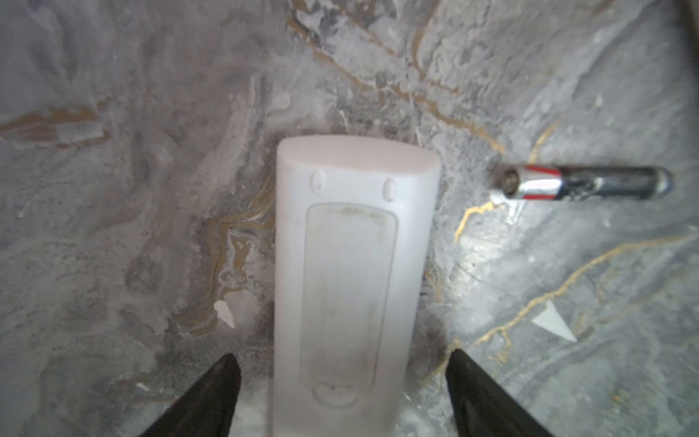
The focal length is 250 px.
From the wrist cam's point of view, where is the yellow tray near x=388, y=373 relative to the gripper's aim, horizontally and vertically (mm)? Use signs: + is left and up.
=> Yellow tray not found.
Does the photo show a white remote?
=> Yes.
